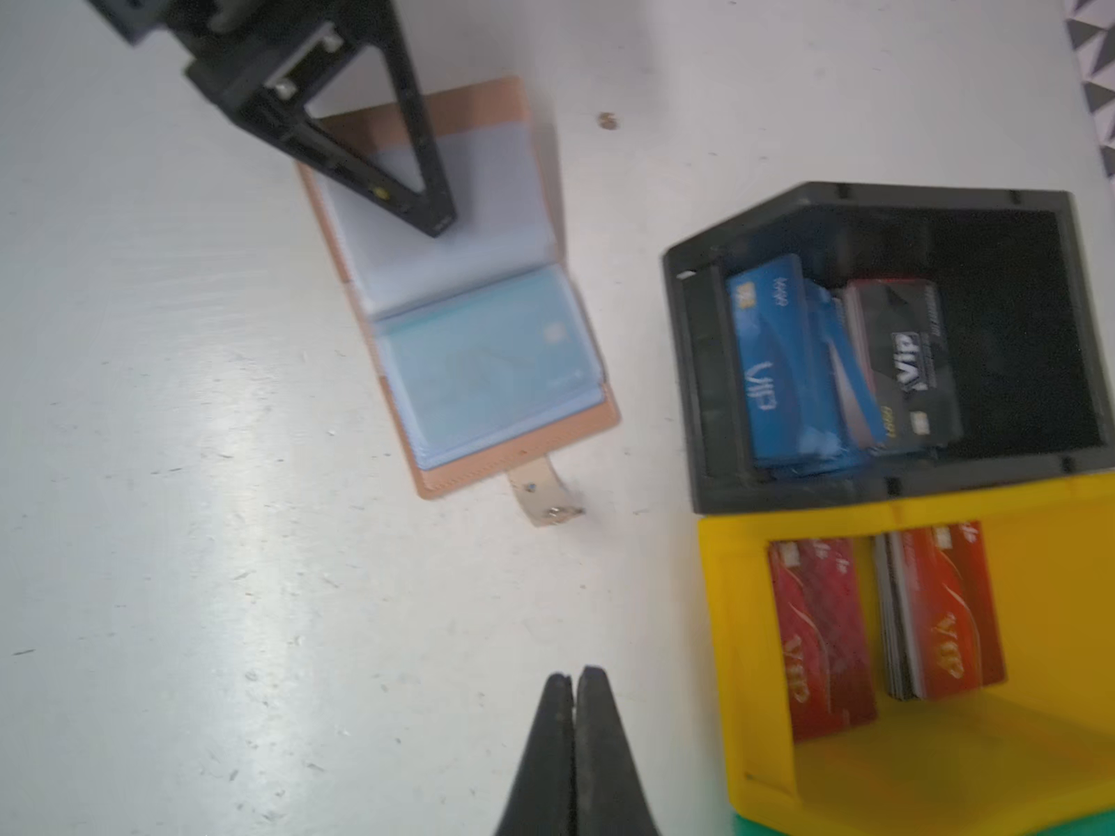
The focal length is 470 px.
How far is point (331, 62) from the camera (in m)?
0.161
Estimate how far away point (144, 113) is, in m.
0.227
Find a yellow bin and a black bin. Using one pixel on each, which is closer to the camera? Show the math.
Yellow bin: pixel (1021, 756), depth ≈ 20.5 cm
Black bin: pixel (994, 242), depth ≈ 23.4 cm
Depths: 20.5 < 23.4
Answer: yellow bin
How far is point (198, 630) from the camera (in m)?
0.201
